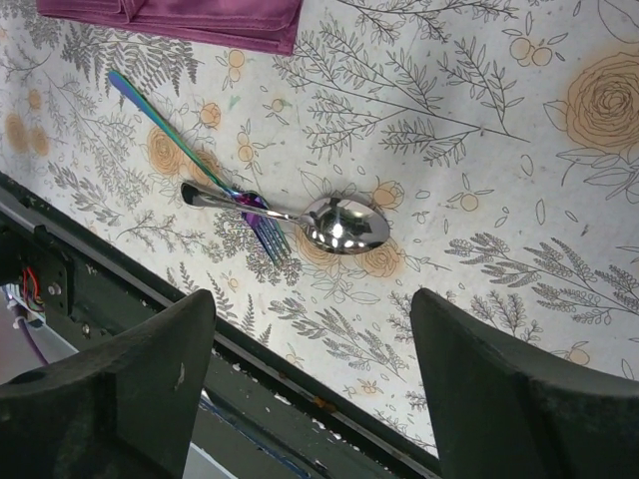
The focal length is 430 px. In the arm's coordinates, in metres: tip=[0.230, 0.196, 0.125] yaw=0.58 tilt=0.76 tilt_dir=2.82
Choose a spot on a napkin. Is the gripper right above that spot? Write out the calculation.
Napkin: pixel (244, 24)
Where the gripper would land: (421, 222)
Gap right in the image ≈ -0.118 m
Gap up in the image ≈ 0.114 m
Image right, in the arm's axes = (cos(yaw), sin(yaw)) = (cos(0.58), sin(0.58)) = (0.836, 0.548)
Image up, in the arm's axes = (-sin(yaw), cos(yaw)) = (-0.548, 0.836)
Move = gap right × image right + gap up × image up = -0.118 × (0.836, 0.548) + 0.114 × (-0.548, 0.836) = (-0.161, 0.031) m
Target = tip + move = (0.230, 0.196) + (-0.161, 0.031) = (0.069, 0.227) m
Distance to move = √((-0.161)² + 0.031²) = 0.164 m
Lined up (within 0.02 m)? 0.164 ≥ 0.02, so no
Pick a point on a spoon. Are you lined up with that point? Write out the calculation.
Spoon: pixel (346, 230)
Where the gripper would land: (421, 222)
Gap right in the image ≈ -0.043 m
Gap up in the image ≈ -0.009 m
Image right, in the arm's axes = (cos(yaw), sin(yaw)) = (cos(0.58), sin(0.58)) = (0.836, 0.548)
Image up, in the arm's axes = (-sin(yaw), cos(yaw)) = (-0.548, 0.836)
Move = gap right × image right + gap up × image up = -0.043 × (0.836, 0.548) + (-0.009) × (-0.548, 0.836) = (-0.031, -0.031) m
Target = tip + move = (0.230, 0.196) + (-0.031, -0.031) = (0.199, 0.165) m
Distance to move = √((-0.031)² + (-0.031)²) = 0.044 m
Lined up (within 0.02 m)? 0.044 ≥ 0.02, so no
